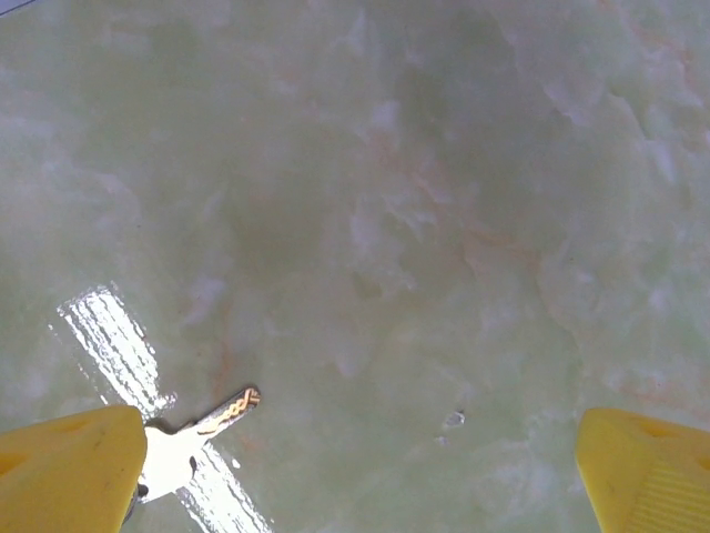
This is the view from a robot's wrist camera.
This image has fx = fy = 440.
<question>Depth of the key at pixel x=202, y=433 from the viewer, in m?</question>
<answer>Approximately 0.147 meters</answer>
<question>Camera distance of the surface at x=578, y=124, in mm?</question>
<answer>Approximately 163 millimeters</answer>
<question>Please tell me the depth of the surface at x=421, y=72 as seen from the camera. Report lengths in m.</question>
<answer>Approximately 0.151 meters</answer>
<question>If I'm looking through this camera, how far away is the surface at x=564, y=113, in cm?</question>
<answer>Approximately 16.2 centimeters</answer>
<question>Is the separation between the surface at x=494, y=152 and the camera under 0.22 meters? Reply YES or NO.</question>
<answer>YES</answer>
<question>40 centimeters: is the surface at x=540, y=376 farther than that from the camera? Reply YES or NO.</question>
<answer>NO</answer>
